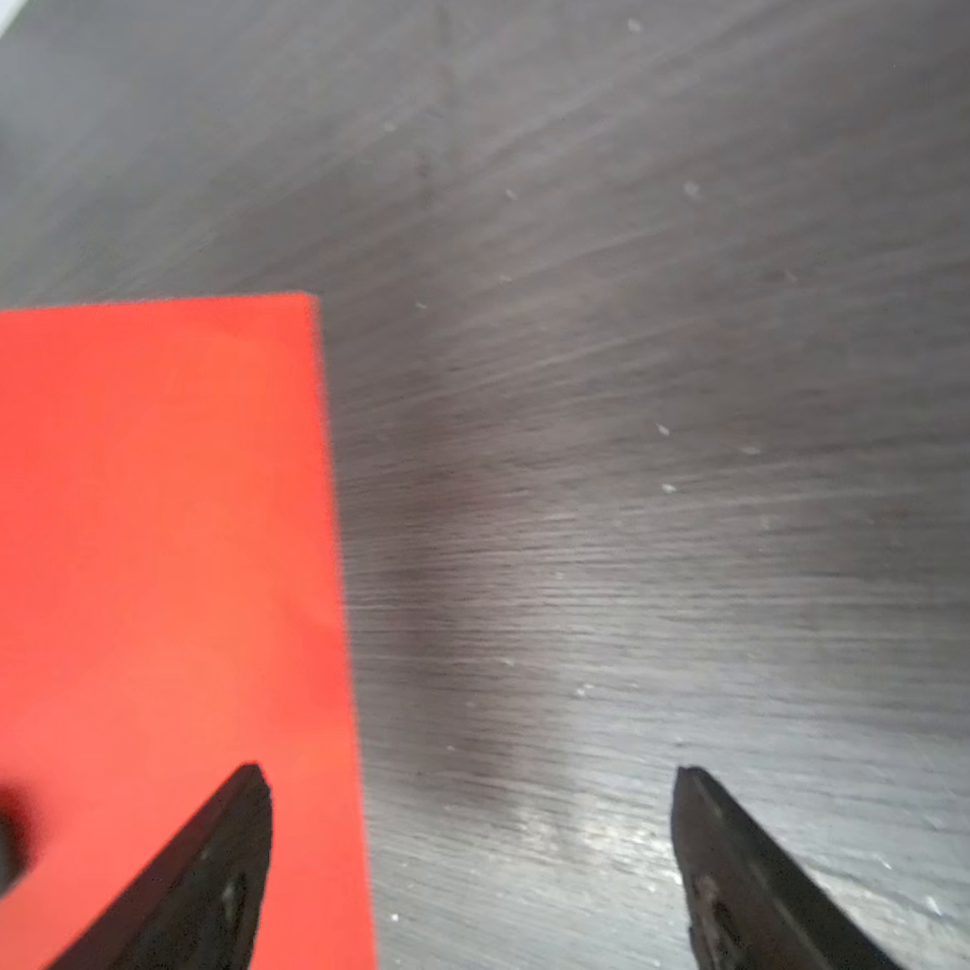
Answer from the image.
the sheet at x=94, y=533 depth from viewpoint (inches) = 5.3
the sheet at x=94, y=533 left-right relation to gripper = left
